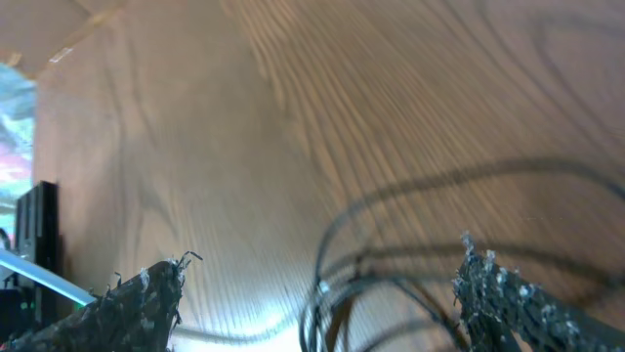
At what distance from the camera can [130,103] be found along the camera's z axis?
51.5 centimetres

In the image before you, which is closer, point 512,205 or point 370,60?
point 512,205

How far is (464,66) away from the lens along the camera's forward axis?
306 millimetres

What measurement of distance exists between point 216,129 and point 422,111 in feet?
0.831

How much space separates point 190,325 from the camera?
324 millimetres

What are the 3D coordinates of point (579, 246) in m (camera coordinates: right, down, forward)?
(0.191, 0.051, 0.222)

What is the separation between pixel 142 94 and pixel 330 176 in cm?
37.2

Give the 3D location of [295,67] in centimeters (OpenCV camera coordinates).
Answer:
(-1.8, -13.2, 39.5)

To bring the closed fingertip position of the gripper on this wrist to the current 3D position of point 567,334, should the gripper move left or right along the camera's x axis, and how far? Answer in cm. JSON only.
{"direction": "right", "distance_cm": 4.5}

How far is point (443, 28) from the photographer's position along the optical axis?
330mm

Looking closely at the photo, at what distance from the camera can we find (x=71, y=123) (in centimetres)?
57.0

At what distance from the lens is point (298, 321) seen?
282 millimetres

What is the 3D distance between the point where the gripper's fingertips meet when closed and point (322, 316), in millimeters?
201

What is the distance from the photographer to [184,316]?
1.086 feet

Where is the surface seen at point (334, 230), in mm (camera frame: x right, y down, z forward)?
(23, 52, 299)

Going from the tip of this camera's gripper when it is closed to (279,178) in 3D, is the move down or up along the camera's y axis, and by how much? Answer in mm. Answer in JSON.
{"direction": "up", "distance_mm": 30}

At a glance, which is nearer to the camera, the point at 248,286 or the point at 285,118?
the point at 248,286

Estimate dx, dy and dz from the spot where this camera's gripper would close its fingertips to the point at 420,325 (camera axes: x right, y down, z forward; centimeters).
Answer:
(8.6, 8.1, 14.9)

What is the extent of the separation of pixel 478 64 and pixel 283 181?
0.734 ft

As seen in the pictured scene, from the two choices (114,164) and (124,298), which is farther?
(114,164)

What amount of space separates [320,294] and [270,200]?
110 millimetres

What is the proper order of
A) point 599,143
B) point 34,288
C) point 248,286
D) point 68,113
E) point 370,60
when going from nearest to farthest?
point 599,143 → point 248,286 → point 370,60 → point 34,288 → point 68,113

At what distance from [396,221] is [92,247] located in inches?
15.93

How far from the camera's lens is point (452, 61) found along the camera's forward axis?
1.028 feet

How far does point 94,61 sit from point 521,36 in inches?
28.02

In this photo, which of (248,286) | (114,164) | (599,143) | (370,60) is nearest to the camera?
(599,143)

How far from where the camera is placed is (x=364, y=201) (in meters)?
0.297
